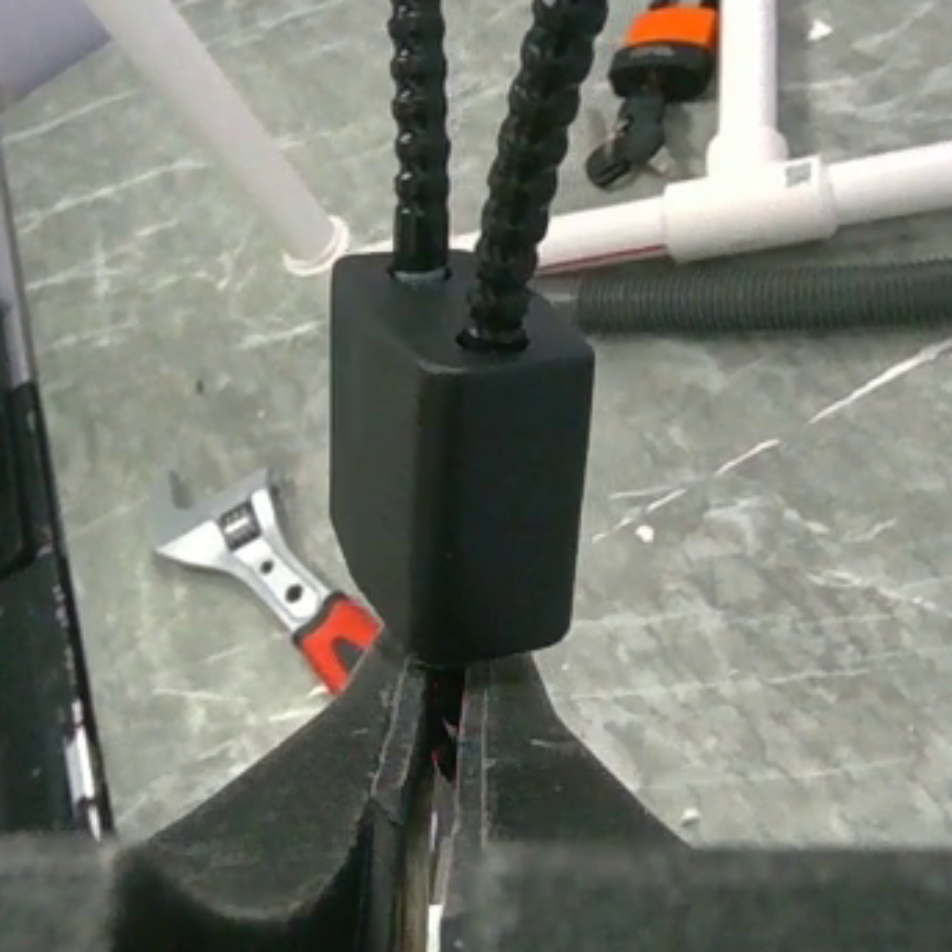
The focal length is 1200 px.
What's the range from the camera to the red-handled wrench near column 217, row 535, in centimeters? 54.0
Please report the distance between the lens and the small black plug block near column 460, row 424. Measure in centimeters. 10.5
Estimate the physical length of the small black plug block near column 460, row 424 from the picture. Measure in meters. 0.041
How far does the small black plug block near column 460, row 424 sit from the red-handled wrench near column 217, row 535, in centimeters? 45.3
